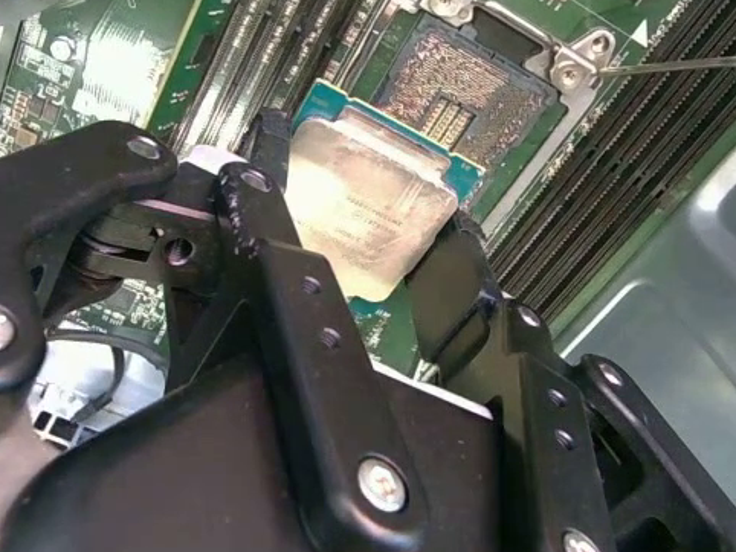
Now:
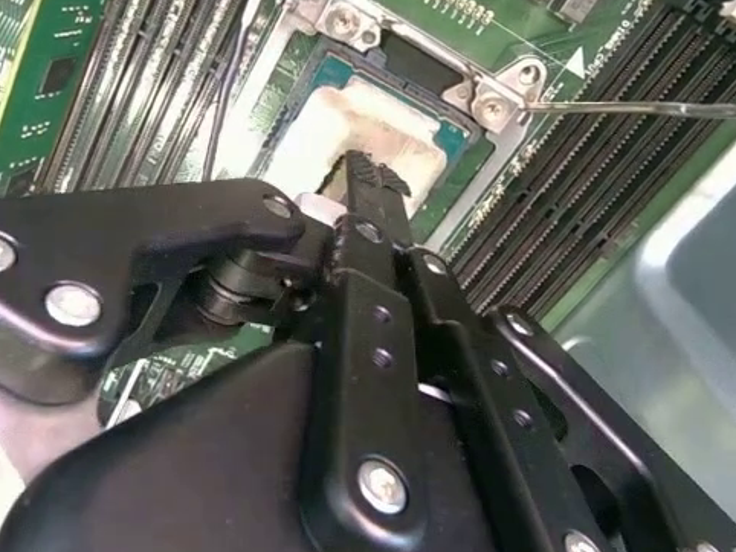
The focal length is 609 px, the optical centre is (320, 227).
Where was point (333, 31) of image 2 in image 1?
[434, 8]
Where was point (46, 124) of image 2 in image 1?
[186, 92]
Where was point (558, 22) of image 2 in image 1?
out of view
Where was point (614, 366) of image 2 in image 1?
[674, 300]
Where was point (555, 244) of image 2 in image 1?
[618, 196]
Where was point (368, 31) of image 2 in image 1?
[464, 8]
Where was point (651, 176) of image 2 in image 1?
[704, 132]
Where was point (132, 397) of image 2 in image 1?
hidden
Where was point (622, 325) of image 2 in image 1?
[679, 265]
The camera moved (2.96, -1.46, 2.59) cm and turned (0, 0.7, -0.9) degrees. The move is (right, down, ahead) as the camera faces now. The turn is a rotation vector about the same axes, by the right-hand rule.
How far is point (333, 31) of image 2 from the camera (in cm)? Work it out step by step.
Same point in image 1: (434, 8)
Lens distortion: small
Without the rotation = (434, 8) rotated by (0, -0.7, 0.9) degrees = (430, 10)
Disparity in x = 430 - 333 = 97 px
Pixels from centre = 430 - 320 = 110 px
Depth = (focal length * move right - pixels from centre * move ahead) / disparity = (609 * 2.96 - 110 * 2.59) / 97 = (1802.64 - 284.9) / 97 = 1517.74 / 97 = 15.6 cm
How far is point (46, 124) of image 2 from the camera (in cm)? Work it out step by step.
Same point in image 1: (186, 92)
Lens distortion: small
Without the rotation = (186, 92) rotated by (0, -0.7, 0.9) degrees = (180, 89)
Disparity in x = 180 - 46 = 134 px
Pixels from centre = 180 - 320 = -140 px
Depth = (focal length * move right - pixels from centre * move ahead) / disparity = (609 * 2.96 - (-140) * 2.59) / 134 = (1802.64 - (-362.6)) / 134 = 2165.24 / 134 = 16.2 cm
